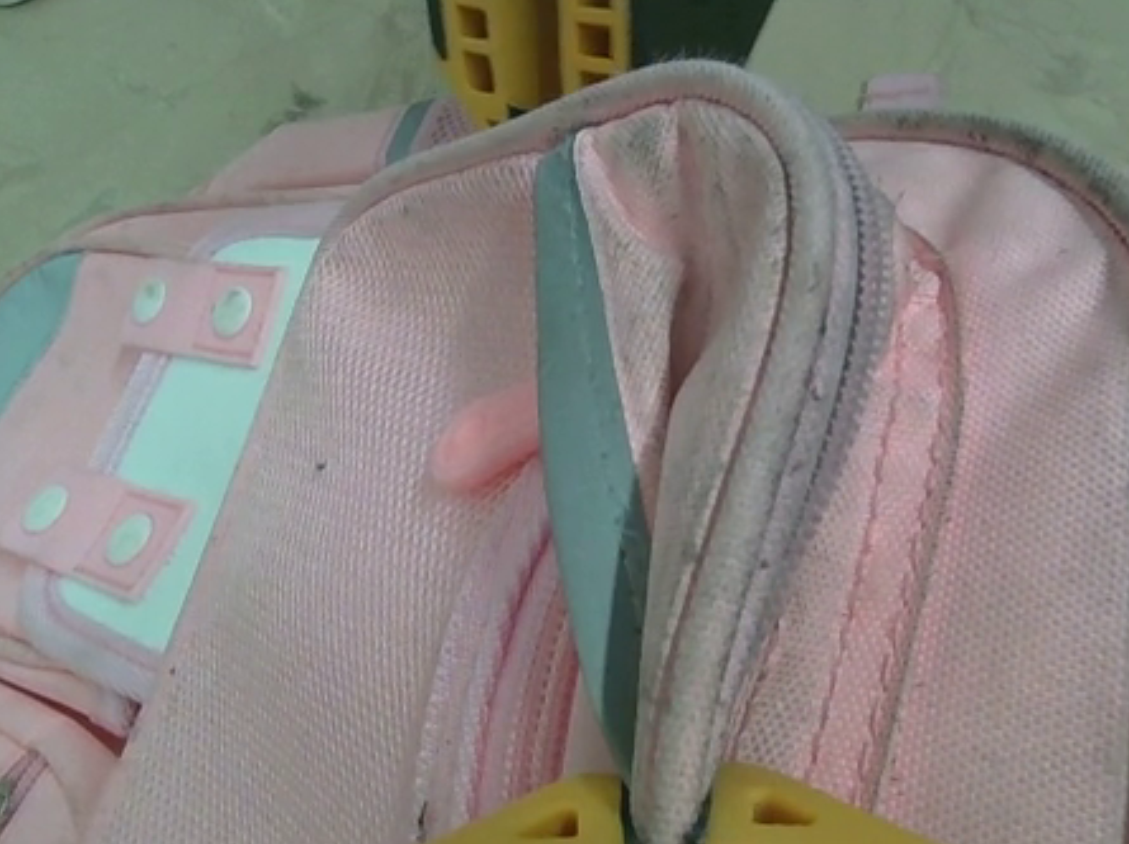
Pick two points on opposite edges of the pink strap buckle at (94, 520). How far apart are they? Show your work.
Physical size ≈ 2.6 cm
Edge pixels: (73, 577), (111, 477)
Size in pixels = √((111 - 73)² + (577 - 477)²) = 107 px
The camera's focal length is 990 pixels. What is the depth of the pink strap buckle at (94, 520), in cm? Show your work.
Depth = focal length · physical size / size in pixels = 990 · 2.6 / 107 = 24.1 cm
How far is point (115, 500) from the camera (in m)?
0.24
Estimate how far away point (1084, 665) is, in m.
0.10
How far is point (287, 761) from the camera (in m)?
0.16
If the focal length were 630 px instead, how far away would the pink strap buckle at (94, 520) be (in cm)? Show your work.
Depth = focal length · physical size / size in pixels = 630 · 2.6 / 107 = 15.3 cm
